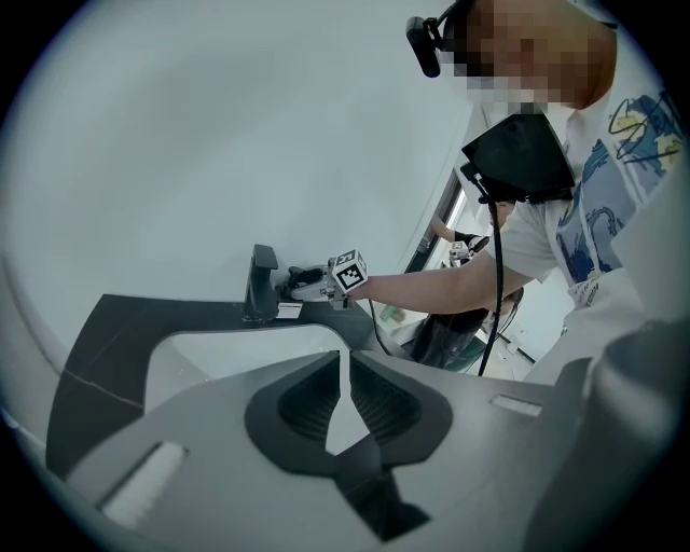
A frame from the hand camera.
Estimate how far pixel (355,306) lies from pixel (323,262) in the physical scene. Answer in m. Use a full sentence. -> Taking depth into account, pixel (323,262) and pixel (355,306) are 0.240 m apart.
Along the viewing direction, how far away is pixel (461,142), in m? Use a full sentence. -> The estimated depth of pixel (461,142) from the camera is 0.539 m.
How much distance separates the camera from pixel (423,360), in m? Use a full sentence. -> In camera coordinates, pixel (423,360) has a depth of 0.885 m.
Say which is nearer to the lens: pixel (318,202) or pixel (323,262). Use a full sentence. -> From the camera's viewpoint, the closer of pixel (318,202) and pixel (323,262) is pixel (318,202).
